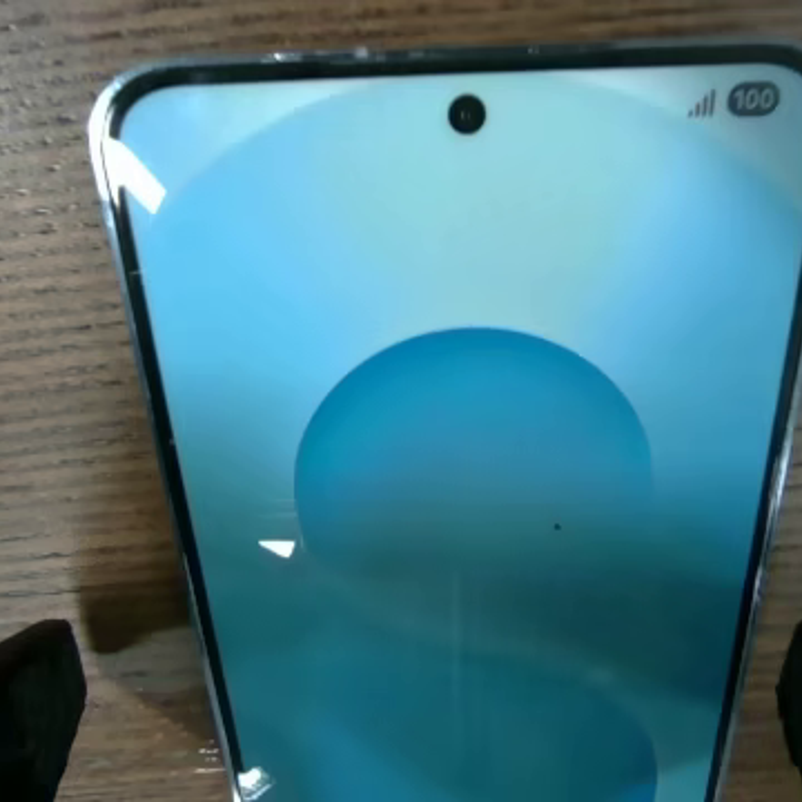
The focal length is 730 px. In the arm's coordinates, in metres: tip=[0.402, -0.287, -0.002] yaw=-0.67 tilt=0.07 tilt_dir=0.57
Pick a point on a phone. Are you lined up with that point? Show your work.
Phone: pixel (468, 248)
Spot straight below the gripper: (430, 650)
Error right in the picture ≈ 0.003 m
Error up in the picture ≈ 0.054 m
Picture right, in the arm's axes = (cos(yaw), sin(yaw)) = (cos(-0.67), sin(-0.67)) = (0.784, -0.621)
Picture up, in the arm's axes = (-sin(yaw), cos(yaw)) = (0.621, 0.784)
Move = error right · picture right + error up · picture up = 0.003 · (0.784, -0.621) + 0.054 · (0.621, 0.784) = (0.036, 0.040) m
Goal = tip + move = (0.402, -0.287) + (0.036, 0.040) = (0.438, -0.247) m
Length of the move = √(0.036² + 0.040²) = 0.054 m
Lined up (within 0.02 m)? 0.054 ≥ 0.02, so no
